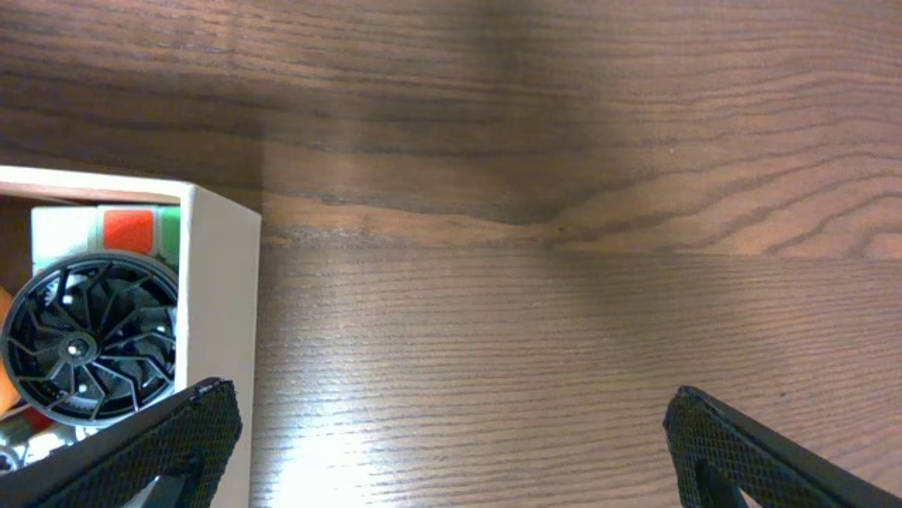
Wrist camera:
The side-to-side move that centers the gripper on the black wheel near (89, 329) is 10 centimeters to the left.
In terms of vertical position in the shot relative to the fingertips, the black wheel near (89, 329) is further up.
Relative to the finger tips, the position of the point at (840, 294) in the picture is higher.
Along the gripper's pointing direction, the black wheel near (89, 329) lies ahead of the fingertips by 4 centimeters.
